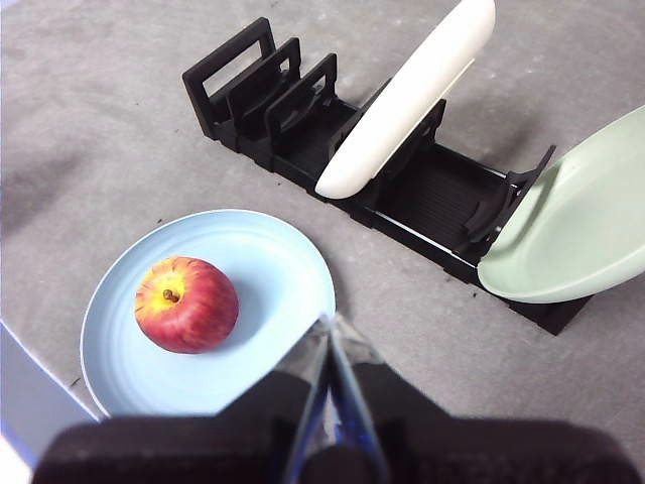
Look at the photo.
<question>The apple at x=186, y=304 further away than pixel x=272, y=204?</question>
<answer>No.</answer>
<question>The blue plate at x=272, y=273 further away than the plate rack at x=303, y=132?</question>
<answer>No.</answer>
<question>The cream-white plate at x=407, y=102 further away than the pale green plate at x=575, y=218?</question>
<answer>No.</answer>
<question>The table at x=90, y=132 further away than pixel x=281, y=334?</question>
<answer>Yes.</answer>
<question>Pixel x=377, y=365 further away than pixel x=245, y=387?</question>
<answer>No.</answer>
